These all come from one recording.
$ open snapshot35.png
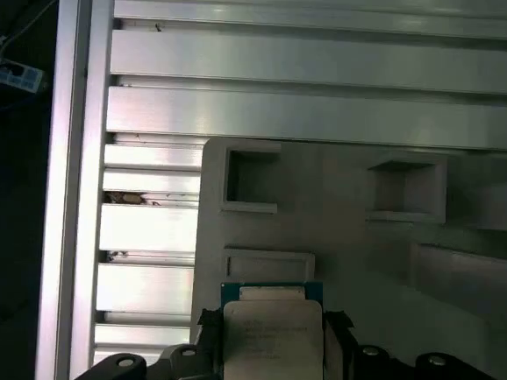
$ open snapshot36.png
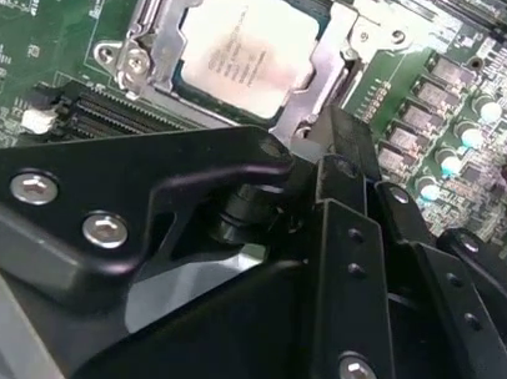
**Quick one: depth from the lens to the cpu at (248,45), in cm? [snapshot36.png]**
17.7

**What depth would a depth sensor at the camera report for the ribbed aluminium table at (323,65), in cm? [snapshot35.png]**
23.9

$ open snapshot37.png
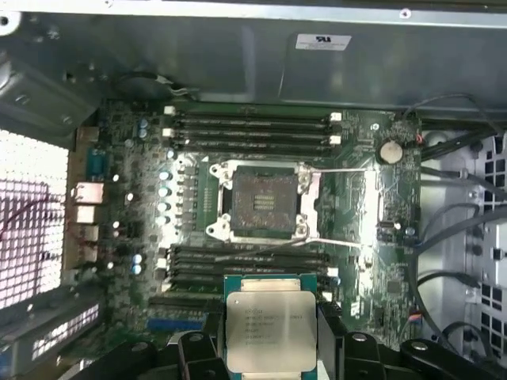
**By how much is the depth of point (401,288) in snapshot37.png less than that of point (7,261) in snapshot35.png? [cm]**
73.4

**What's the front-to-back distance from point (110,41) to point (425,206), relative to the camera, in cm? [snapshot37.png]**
12.3

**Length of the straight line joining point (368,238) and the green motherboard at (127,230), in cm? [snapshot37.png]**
22.2

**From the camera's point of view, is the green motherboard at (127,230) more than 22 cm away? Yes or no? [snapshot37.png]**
yes

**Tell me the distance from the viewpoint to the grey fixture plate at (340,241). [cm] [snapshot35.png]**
22.7

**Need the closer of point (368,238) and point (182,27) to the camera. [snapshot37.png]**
point (182,27)

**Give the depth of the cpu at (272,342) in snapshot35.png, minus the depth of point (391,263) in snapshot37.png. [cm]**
-14.3

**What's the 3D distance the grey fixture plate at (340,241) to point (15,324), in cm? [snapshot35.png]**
116.4

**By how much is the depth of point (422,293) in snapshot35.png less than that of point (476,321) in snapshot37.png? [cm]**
6.5

